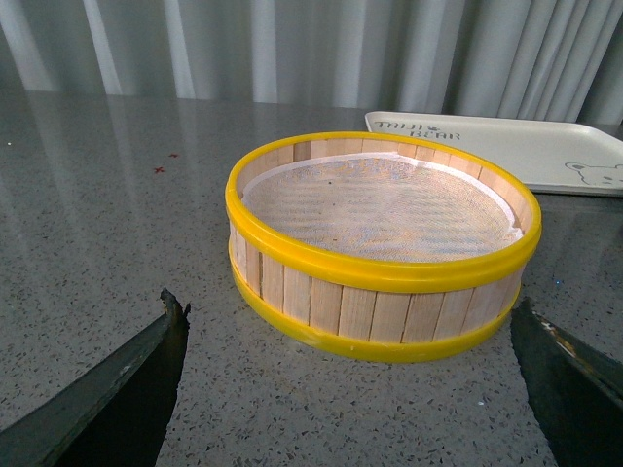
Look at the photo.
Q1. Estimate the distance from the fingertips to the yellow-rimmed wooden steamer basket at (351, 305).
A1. ~11 cm

